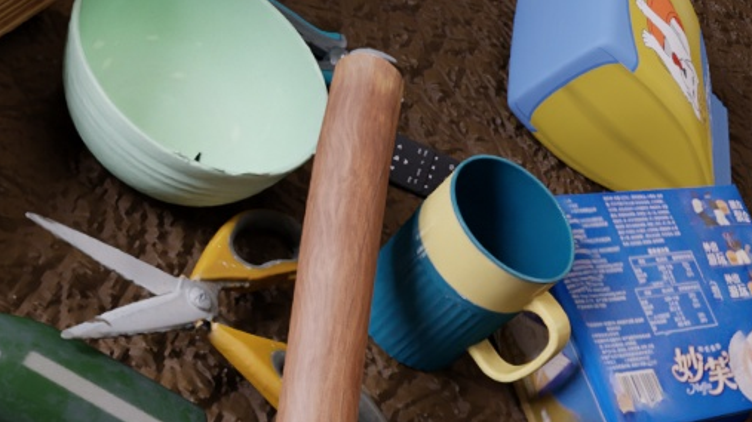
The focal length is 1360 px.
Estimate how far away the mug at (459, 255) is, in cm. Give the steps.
Edges: (491, 155), (492, 378)
Actual span: about 12.6 cm
Span in pixels = sqrt((492 - 491)^2 + (378 - 155)^2) = 223 px
Depth = focal length * actual span / span in pixels = 1360 * 12.6 / 223 = 76.8 cm
